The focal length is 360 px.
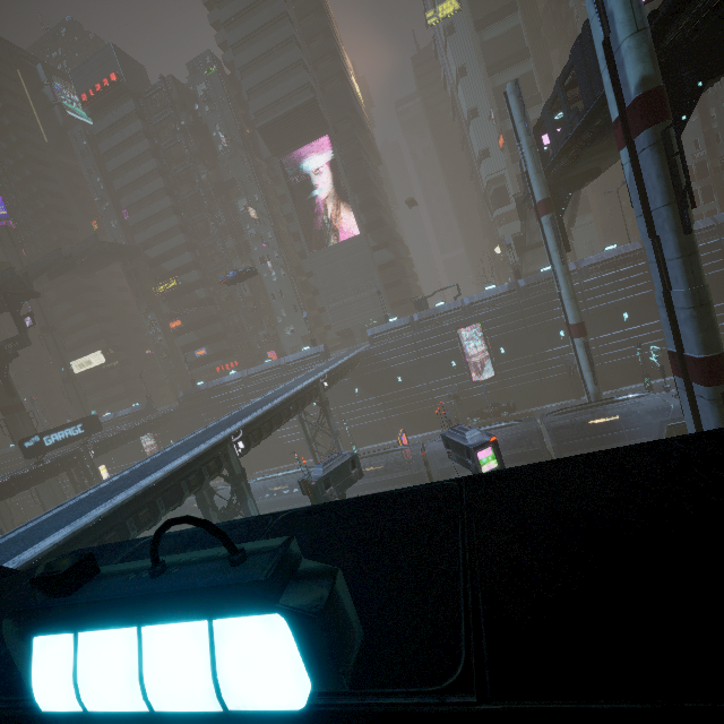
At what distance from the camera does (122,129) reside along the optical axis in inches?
2238

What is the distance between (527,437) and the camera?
1344 inches

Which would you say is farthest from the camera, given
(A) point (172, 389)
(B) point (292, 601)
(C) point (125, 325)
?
(C) point (125, 325)

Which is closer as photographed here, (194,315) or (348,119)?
(348,119)

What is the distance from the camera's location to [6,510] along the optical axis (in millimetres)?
48750

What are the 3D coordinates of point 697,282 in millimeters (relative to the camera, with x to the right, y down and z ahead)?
(11372, -2704, 12273)

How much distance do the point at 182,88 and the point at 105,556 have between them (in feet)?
253

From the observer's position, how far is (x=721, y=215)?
34219 millimetres

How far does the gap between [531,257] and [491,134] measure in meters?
23.0

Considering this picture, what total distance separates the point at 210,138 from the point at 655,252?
6740 centimetres

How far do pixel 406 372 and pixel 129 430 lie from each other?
35.7 m

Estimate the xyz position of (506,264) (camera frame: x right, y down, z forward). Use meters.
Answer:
(24.59, -16.68, 61.72)

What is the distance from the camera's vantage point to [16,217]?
212 feet

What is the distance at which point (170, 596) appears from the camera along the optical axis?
1.10m

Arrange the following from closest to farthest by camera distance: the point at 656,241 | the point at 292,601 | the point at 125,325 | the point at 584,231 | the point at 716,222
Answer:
the point at 292,601 → the point at 656,241 → the point at 716,222 → the point at 584,231 → the point at 125,325

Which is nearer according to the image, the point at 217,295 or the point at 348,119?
the point at 348,119

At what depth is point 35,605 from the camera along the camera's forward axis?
128 cm

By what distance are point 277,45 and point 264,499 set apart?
2212 inches

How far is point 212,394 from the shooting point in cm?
5097

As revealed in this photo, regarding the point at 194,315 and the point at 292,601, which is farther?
the point at 194,315

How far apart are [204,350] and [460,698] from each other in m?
65.4

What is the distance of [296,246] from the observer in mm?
58188

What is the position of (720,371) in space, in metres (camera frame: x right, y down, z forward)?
(12.37, 0.33, 12.51)
